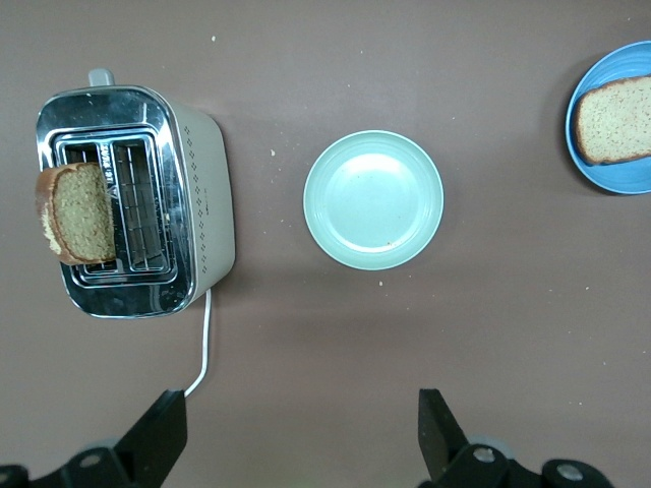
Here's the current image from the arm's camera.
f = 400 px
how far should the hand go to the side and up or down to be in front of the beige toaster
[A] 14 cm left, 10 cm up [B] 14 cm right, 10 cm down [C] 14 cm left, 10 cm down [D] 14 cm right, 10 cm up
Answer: A
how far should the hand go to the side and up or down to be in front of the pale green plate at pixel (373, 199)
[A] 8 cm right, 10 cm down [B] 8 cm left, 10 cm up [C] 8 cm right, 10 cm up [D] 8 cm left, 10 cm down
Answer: C
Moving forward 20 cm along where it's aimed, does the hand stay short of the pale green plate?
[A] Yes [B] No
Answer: A
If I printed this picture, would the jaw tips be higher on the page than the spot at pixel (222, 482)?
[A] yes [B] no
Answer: A
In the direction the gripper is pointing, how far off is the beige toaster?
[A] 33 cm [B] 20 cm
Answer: A
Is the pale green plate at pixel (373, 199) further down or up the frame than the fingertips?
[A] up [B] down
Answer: A
